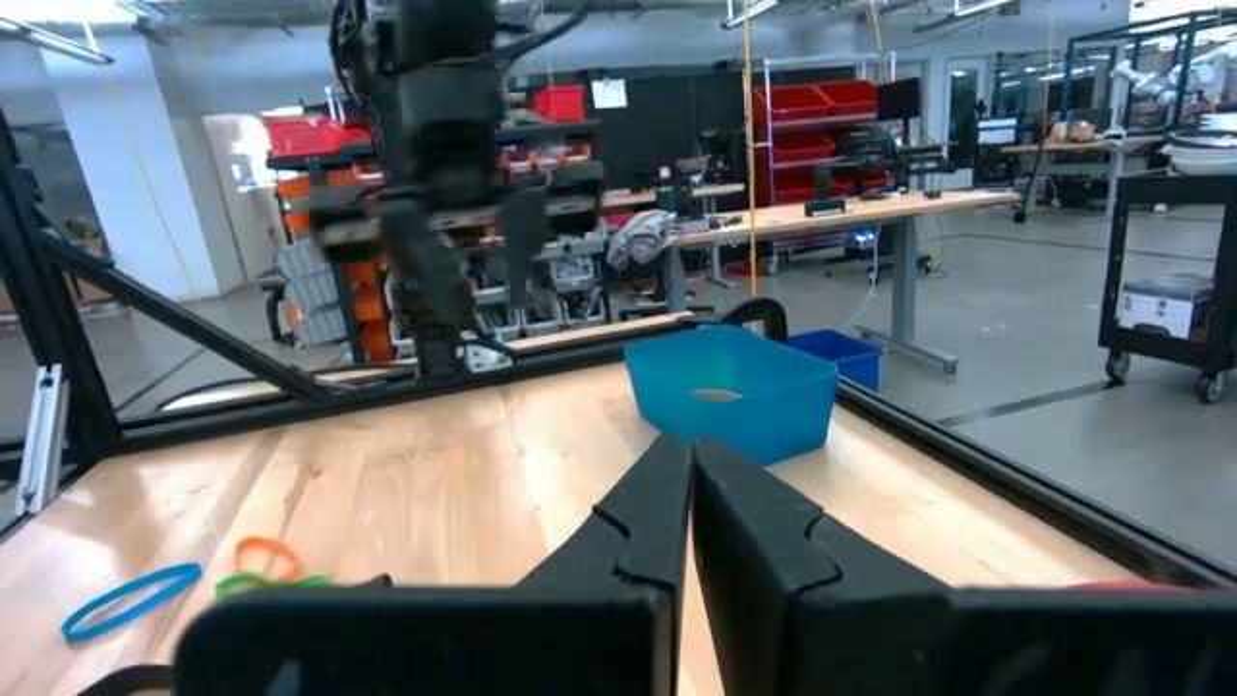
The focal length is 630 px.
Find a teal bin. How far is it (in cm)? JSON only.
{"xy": [737, 412], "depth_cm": 47.5}
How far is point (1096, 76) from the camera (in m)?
4.807
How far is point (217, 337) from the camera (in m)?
0.666
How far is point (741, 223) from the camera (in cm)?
251.0
